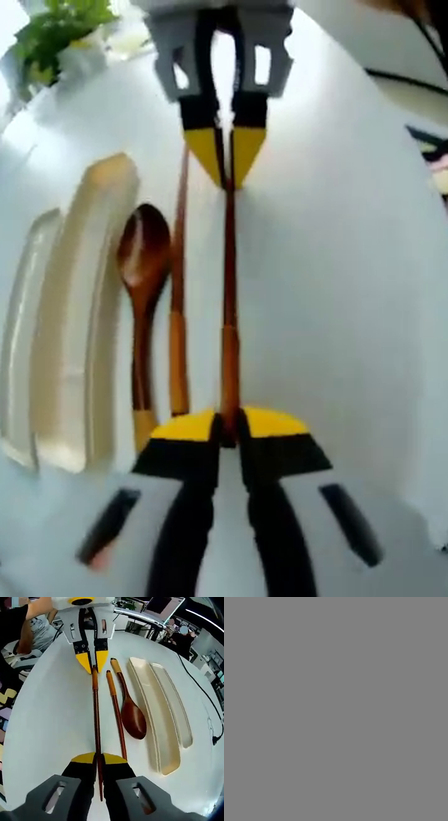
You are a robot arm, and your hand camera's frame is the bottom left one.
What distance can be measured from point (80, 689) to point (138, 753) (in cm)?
13.8

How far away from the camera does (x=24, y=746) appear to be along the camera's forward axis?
3.62 inches

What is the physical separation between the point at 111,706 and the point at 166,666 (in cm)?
27.0

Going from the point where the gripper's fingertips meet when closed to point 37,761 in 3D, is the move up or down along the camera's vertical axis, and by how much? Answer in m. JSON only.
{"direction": "down", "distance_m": 0.018}

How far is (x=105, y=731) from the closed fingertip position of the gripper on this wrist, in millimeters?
25

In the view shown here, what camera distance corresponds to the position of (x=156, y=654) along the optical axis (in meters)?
0.313

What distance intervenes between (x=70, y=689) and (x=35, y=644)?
0.546 m

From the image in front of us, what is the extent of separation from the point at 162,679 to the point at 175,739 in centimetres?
15.9

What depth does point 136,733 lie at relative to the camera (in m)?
0.129

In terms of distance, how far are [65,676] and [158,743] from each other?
0.683 ft

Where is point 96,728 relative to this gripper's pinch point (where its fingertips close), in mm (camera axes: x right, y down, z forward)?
(-16, -28, 3)

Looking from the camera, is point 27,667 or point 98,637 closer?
point 98,637

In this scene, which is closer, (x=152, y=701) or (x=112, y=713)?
(x=112, y=713)

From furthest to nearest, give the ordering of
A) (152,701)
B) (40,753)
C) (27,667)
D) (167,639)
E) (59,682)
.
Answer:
(167,639), (27,667), (152,701), (59,682), (40,753)

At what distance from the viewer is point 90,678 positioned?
17.5 centimetres

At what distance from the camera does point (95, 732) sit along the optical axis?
13.0 centimetres

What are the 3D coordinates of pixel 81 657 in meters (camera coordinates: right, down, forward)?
(-0.049, -0.086, 0.141)

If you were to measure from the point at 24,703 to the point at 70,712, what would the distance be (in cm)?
9.0

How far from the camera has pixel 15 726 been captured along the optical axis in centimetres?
9.9

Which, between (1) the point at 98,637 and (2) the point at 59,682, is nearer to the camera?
(1) the point at 98,637

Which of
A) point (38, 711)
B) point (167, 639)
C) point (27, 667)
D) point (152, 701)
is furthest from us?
point (167, 639)

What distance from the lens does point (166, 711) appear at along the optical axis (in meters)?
0.170

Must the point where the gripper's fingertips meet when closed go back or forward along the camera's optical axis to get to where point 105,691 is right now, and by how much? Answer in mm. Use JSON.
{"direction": "forward", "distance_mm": 40}

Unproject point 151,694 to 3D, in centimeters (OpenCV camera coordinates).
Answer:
(8.1, -3.0, 19.2)

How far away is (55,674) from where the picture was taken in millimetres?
162

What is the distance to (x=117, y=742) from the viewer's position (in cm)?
13.4

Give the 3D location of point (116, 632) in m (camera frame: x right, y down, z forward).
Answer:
(0.034, -0.332, 0.336)
